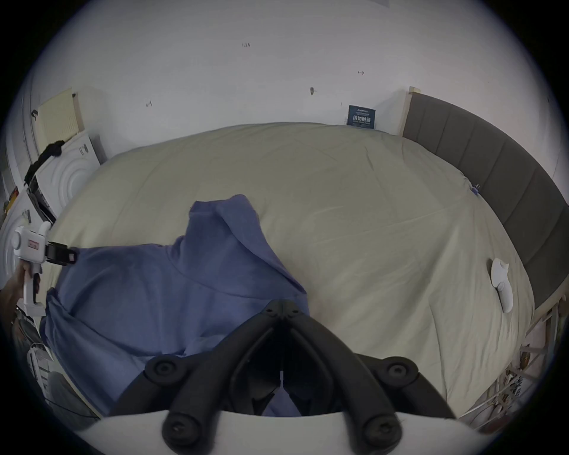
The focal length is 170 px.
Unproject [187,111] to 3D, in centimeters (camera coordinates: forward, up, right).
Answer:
(70.7, 66.7, -55.4)

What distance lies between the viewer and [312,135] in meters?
0.58

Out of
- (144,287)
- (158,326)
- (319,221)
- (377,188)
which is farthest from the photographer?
(377,188)

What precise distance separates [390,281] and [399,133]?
3.571ft

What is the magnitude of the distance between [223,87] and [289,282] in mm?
981

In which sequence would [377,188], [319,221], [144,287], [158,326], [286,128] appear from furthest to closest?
1. [286,128]
2. [377,188]
3. [319,221]
4. [144,287]
5. [158,326]

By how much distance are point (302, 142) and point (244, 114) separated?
49.9 centimetres

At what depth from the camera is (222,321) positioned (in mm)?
159

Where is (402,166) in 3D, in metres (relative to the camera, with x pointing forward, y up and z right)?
(0.418, 0.189, 0.364)

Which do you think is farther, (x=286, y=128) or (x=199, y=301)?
(x=286, y=128)

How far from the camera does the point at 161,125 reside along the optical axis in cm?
73.1

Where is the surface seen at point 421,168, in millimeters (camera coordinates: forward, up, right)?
(428, 204, 466)

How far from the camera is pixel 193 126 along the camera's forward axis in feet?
2.55

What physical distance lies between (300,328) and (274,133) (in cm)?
67.7

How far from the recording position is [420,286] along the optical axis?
0.18m

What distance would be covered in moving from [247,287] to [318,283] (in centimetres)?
8.6

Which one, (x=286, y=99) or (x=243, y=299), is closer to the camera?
(x=243, y=299)

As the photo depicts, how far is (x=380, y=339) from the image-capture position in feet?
0.48

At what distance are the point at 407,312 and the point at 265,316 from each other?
19.7cm

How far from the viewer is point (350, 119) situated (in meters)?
0.80

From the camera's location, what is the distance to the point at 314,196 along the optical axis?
1.027 feet

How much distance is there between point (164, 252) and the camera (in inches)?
8.10
